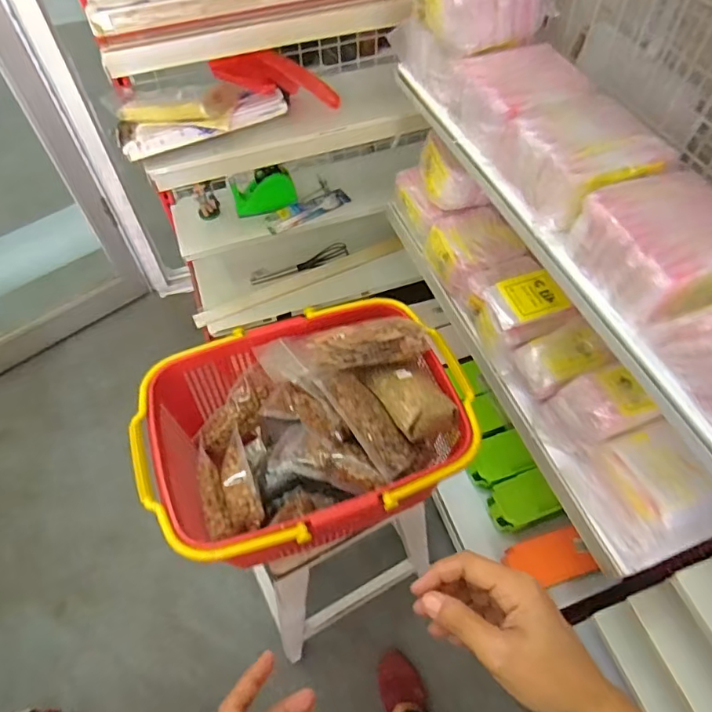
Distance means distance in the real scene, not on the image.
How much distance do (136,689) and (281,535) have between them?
93.3 cm

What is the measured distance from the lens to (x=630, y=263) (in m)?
0.595

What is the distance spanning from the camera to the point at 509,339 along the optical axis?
0.923 m

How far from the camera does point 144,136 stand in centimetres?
114.7

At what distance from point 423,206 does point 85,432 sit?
3.806 feet

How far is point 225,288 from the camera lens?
5.320 feet

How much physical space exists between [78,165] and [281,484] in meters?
1.213

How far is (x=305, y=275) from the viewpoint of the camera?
162.4 cm

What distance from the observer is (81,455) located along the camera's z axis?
4.956 ft

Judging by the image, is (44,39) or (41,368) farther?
(41,368)

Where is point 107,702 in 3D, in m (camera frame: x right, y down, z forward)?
(-0.564, 0.784, 1.186)

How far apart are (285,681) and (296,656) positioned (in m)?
0.059

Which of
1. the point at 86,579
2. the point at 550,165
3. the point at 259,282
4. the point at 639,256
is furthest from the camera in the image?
the point at 259,282

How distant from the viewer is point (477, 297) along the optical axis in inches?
39.36

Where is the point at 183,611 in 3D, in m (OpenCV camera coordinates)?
(-0.431, 0.637, 1.306)

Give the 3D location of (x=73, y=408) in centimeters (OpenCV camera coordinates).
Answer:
(-84.7, 15.6, 156.8)

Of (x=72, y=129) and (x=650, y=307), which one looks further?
(x=72, y=129)

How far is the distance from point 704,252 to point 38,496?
164.5cm

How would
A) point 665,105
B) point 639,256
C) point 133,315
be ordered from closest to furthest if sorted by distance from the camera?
1. point 639,256
2. point 665,105
3. point 133,315

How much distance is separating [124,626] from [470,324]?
109.7 cm

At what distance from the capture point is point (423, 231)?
1.129 m

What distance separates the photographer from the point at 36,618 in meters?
1.282

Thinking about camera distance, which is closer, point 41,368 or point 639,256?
point 639,256
